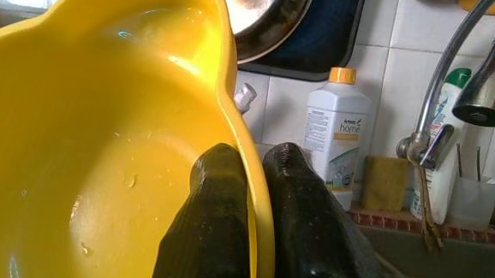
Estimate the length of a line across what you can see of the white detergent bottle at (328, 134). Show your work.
Actual size ≈ 8.4 cm
Opposite edges: (306, 130), (360, 141)
Apparent size = sqrt((360 - 306)^2 + (141 - 130)^2) = 55 px
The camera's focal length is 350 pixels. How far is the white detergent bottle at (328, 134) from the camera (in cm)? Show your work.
Distance from the camera = focal length * actual size / apparent size = 350 * 8.4 / 55 = 53.5 cm
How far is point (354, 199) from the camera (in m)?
0.614
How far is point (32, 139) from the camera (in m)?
0.137
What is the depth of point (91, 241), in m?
0.135
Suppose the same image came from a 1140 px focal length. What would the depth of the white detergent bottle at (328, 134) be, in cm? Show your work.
Distance from the camera = focal length * actual size / apparent size = 1140 * 8.4 / 55 = 174.1 cm
